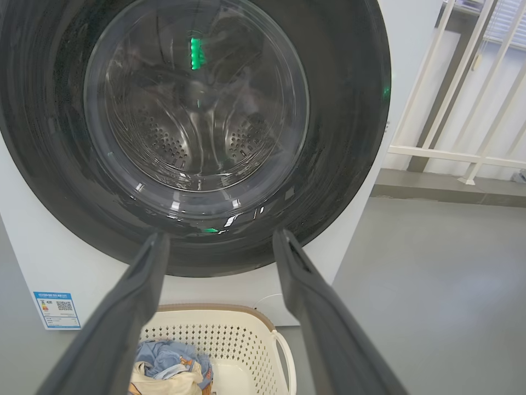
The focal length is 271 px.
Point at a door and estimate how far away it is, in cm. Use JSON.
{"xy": [43, 137], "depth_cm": 31.2}
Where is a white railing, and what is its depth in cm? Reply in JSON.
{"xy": [454, 153], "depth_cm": 119.3}
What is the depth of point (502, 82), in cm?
105.2
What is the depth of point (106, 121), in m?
0.349
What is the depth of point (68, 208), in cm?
35.0
